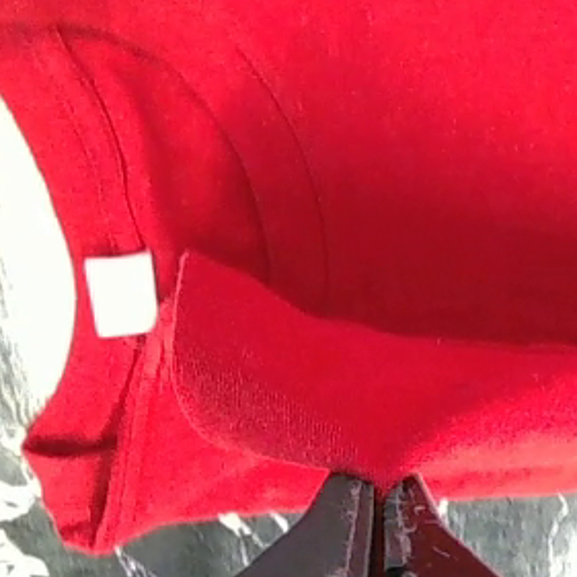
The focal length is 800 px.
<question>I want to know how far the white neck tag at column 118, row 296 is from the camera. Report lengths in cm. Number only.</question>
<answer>26.0</answer>
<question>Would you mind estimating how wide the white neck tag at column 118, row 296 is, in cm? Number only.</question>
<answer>2.1</answer>
